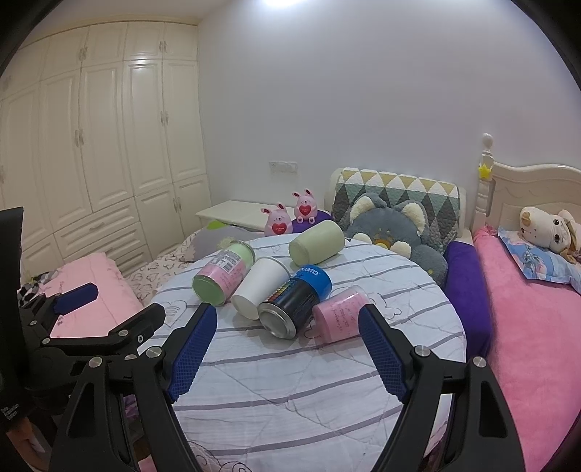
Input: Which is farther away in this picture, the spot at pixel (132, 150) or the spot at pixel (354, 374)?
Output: spot at pixel (132, 150)
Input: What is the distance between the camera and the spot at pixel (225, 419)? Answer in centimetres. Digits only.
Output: 18.5
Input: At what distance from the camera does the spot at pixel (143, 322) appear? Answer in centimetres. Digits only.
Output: 12.0
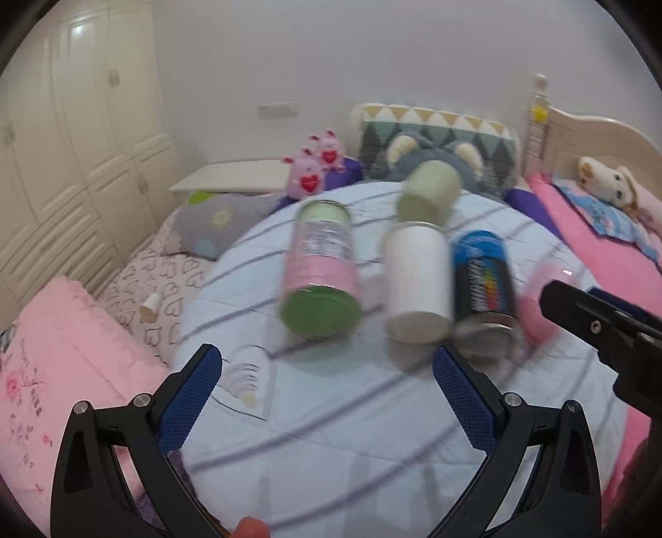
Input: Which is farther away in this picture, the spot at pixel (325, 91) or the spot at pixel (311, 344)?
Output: spot at pixel (325, 91)
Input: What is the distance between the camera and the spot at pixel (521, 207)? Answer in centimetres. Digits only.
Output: 65.8
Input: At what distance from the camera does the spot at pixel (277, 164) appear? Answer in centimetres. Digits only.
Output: 129.8
